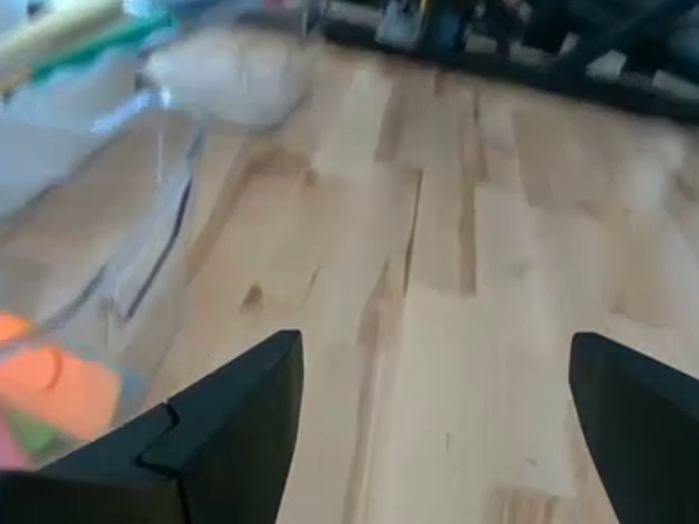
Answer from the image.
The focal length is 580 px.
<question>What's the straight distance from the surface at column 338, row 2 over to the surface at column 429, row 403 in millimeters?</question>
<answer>443 mm.</answer>
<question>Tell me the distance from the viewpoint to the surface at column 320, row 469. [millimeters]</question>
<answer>210 mm.</answer>
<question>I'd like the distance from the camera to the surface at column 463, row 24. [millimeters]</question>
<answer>550 mm.</answer>
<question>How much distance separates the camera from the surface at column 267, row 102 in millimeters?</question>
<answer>388 mm.</answer>
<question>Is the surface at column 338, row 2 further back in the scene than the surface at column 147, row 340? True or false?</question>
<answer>True.</answer>
